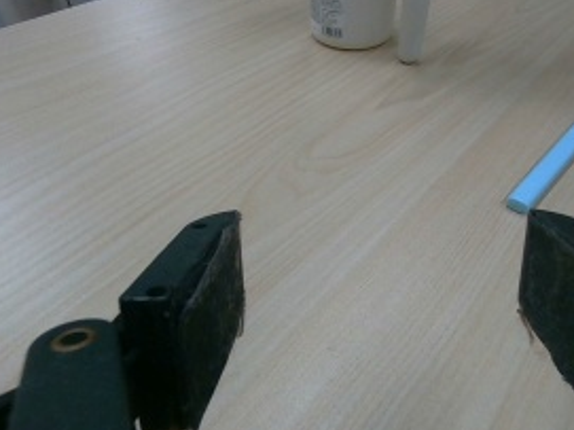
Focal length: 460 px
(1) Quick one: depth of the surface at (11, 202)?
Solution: Roughly 26.1 centimeters.
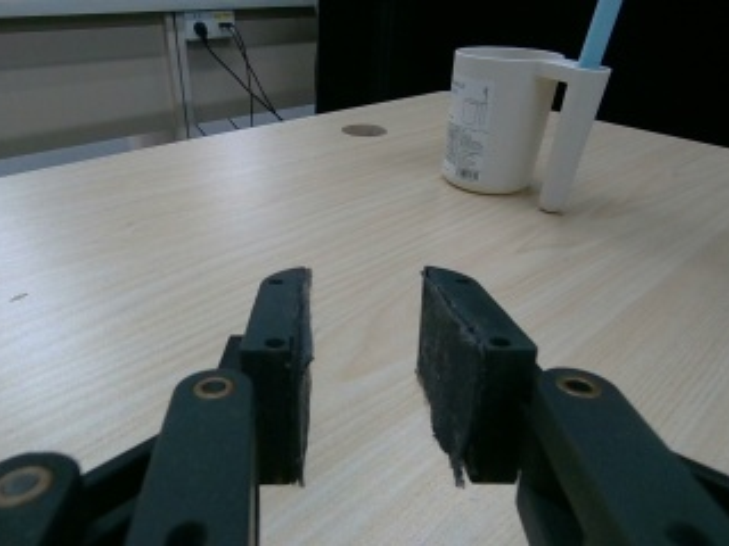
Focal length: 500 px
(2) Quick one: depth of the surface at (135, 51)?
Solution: Roughly 146.0 centimeters.
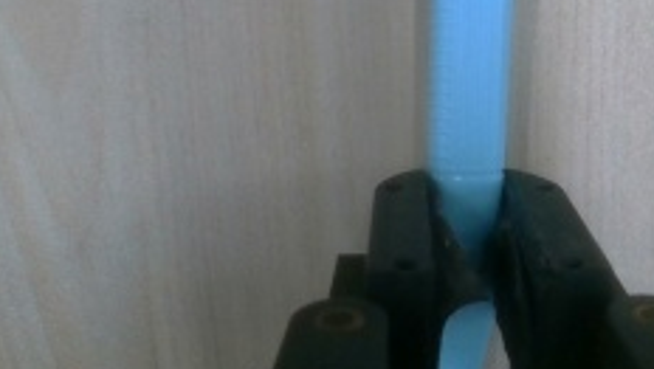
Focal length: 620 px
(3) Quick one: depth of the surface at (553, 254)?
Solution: Roughly 6.9 centimeters.
